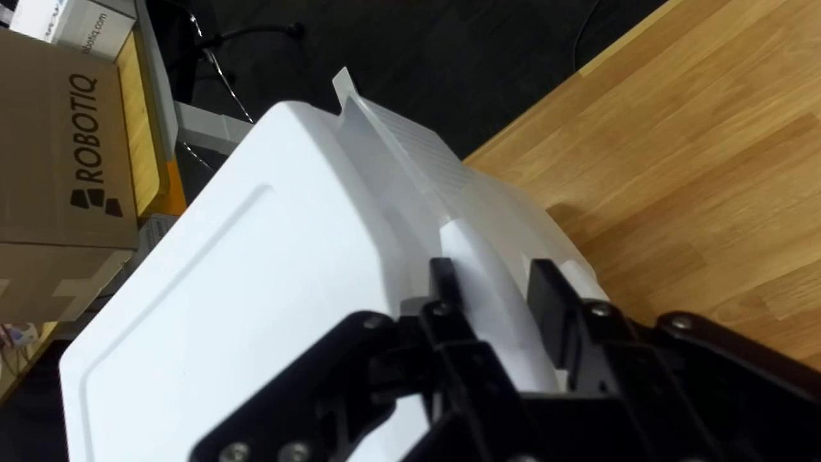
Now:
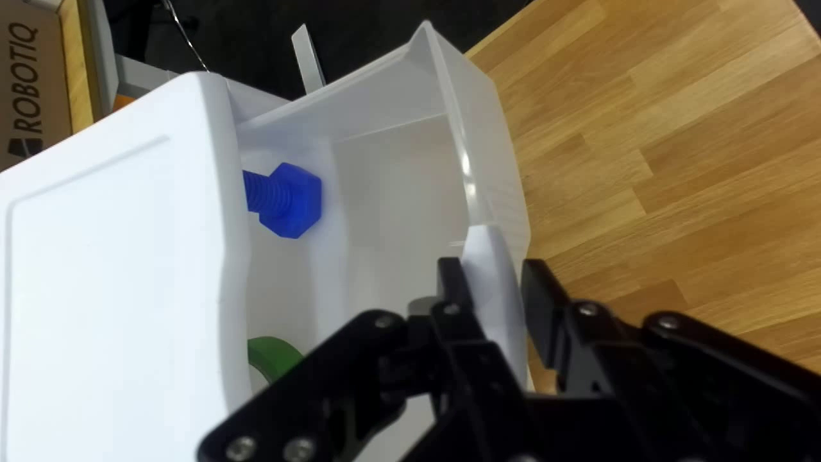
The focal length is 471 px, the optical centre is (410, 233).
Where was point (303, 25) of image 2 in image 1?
[343, 68]
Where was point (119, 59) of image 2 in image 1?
[177, 105]
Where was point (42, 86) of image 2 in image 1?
[102, 135]
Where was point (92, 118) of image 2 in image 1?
[156, 165]
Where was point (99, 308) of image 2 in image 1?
hidden
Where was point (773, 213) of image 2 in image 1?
out of view
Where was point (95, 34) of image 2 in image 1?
[154, 80]
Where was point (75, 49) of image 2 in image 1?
[134, 97]
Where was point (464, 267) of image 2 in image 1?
moved
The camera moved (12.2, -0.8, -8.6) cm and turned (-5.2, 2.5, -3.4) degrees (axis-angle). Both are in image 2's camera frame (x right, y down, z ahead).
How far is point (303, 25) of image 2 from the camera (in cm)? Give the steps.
Match in image 1: (343, 68)
Lens distortion: small
Without the rotation = (343, 68) rotated by (5.2, -2.5, 3.4) degrees = (331, 12)
Shift in x = 331 − 303 = 28 px
Pixels from centre = 331 − 410 = -79 px
Depth = (focal length × move right − pixels from centre × move ahead) ÷ shift = (471 × 12.2 − (-79) × (-8.6)) ÷ 28 = (5746.2 − 679.4) ÷ 28 = 5066.8 ÷ 28 = 181.0 cm
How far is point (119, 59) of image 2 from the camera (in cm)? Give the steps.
Match in image 1: (177, 105)
Lens distortion: small
Without the rotation = (177, 105) rotated by (5.2, -2.5, 3.4) degrees = (153, 39)
Shift in x = 153 − 119 = 34 px
Pixels from centre = 153 − 410 = -257 px
Depth = (focal length × move right − pixels from centre × move ahead) ÷ shift = (471 × 12.2 − (-257) × (-8.6)) ÷ 34 = (5746.2 − 2210.2) ÷ 34 = 3536 ÷ 34 = 104.0 cm
